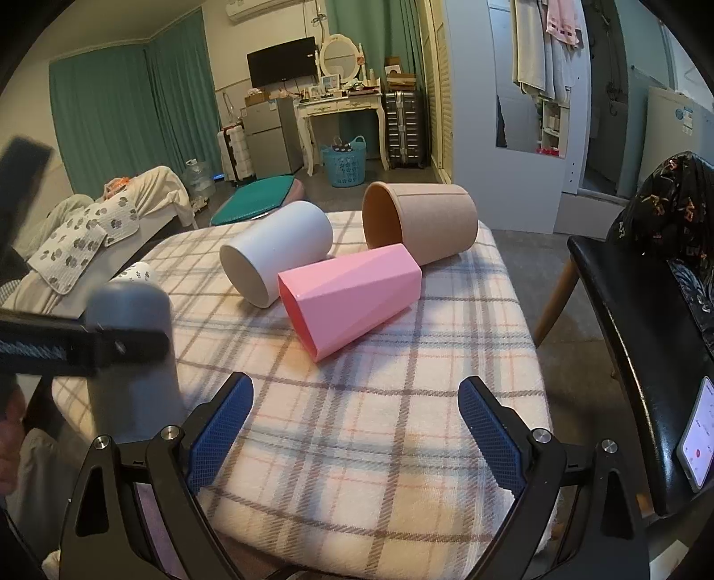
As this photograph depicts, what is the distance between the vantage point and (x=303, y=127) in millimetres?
2099

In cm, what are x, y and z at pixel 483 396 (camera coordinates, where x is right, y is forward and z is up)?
(4.7, 9.0, -3.6)

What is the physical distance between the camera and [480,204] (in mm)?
1207

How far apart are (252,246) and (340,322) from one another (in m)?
0.103

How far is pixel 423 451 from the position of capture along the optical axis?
0.138 metres

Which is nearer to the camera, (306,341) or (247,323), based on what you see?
(306,341)

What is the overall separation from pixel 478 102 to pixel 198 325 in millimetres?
1276

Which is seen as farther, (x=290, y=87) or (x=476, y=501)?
(x=290, y=87)

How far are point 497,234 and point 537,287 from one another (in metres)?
0.430

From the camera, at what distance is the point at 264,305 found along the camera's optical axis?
0.788 ft

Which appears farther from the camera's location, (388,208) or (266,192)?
(266,192)

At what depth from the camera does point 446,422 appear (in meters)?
0.149

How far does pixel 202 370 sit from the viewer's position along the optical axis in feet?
0.662

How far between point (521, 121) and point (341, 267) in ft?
4.342

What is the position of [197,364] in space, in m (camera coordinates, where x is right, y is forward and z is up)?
(-0.138, 0.207, -0.056)

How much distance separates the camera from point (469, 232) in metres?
0.234

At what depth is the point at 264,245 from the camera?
217 millimetres
